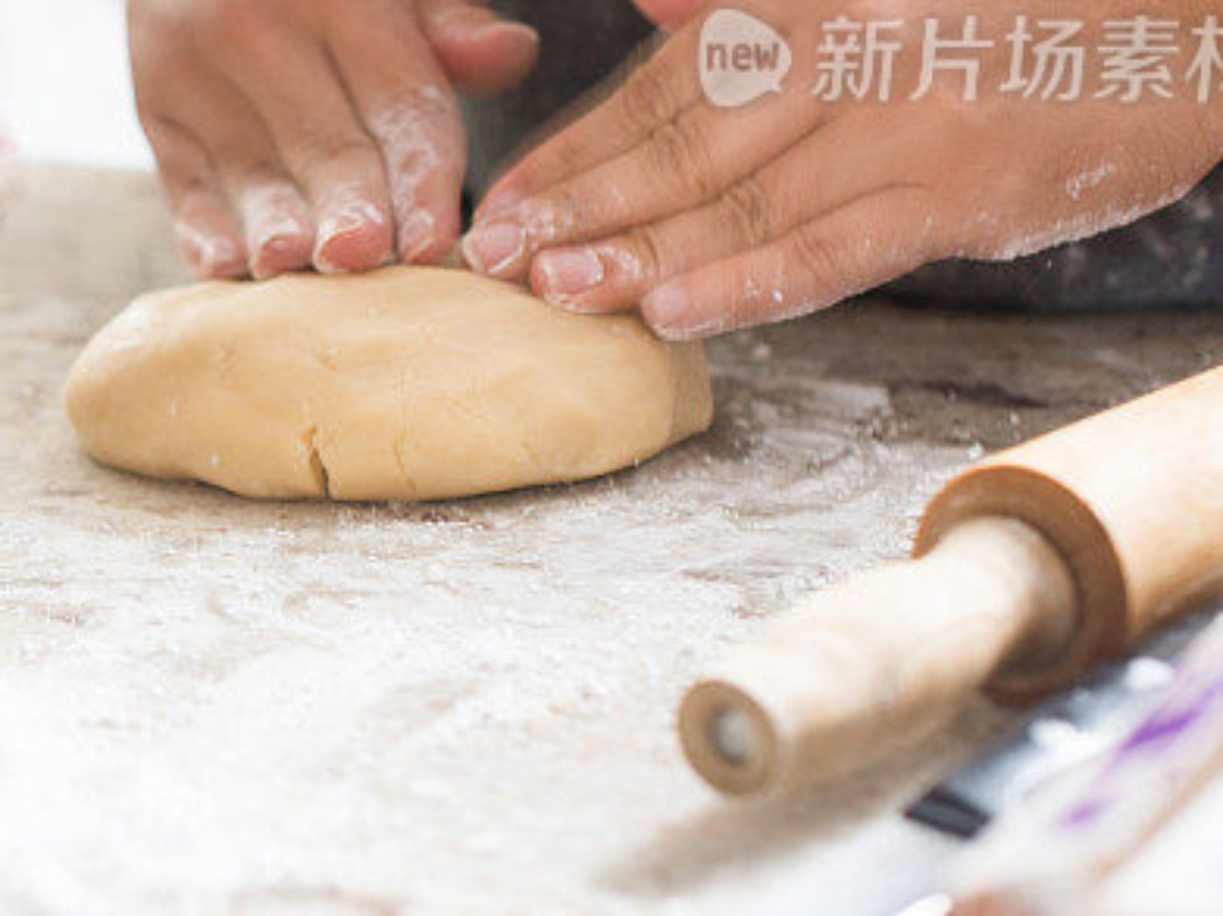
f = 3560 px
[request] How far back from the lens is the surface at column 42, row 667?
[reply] Maybe 77.5 cm.
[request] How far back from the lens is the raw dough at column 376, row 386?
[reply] Maybe 85.8 cm.
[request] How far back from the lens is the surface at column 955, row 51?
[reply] Maybe 85.6 cm.
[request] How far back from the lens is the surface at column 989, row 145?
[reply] Maybe 85.9 cm.
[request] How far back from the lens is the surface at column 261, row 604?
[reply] Maybe 80.1 cm.
